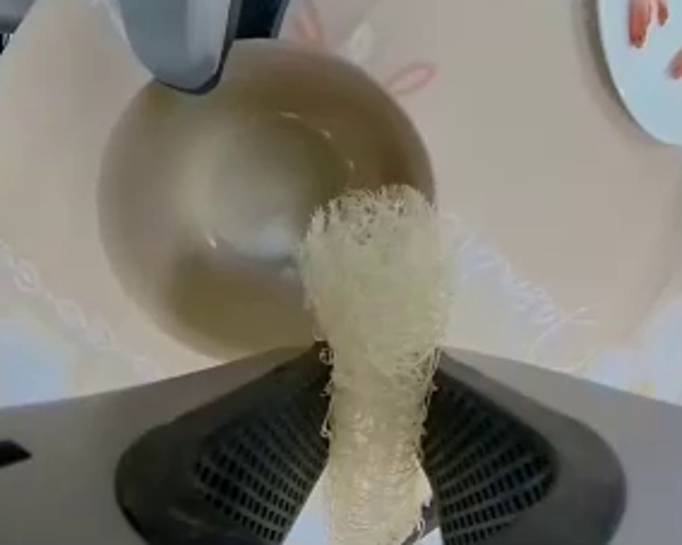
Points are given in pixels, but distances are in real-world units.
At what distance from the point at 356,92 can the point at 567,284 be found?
0.187 meters

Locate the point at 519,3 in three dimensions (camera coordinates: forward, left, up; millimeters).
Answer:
(140, -95, 136)

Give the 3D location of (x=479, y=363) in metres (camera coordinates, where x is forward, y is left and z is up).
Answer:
(0.098, -0.037, -0.026)

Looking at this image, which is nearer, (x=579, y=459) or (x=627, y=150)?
(x=579, y=459)

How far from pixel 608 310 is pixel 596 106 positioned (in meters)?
0.146

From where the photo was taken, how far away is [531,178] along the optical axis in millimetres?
181

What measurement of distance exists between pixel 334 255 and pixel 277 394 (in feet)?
0.130

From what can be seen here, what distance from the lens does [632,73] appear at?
153 mm

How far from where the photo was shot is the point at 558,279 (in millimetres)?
210

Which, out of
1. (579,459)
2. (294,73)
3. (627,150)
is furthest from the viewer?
(627,150)

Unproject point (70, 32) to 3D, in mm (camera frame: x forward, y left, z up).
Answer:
(131, 138, 107)

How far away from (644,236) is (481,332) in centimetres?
13.8

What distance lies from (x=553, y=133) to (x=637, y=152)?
0.074 meters

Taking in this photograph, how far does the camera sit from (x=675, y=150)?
184 mm

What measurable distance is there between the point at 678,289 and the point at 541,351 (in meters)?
0.141

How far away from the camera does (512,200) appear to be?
0.185m

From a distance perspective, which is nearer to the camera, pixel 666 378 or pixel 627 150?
pixel 627 150

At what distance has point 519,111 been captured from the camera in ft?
0.540

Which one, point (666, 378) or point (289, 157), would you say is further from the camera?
point (666, 378)

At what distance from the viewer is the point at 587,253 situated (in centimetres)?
20.5

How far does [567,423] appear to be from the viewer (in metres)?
0.063

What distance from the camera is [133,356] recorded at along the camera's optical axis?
0.206m

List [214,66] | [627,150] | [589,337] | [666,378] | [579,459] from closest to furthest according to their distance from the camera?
[579,459] < [214,66] < [627,150] < [589,337] < [666,378]
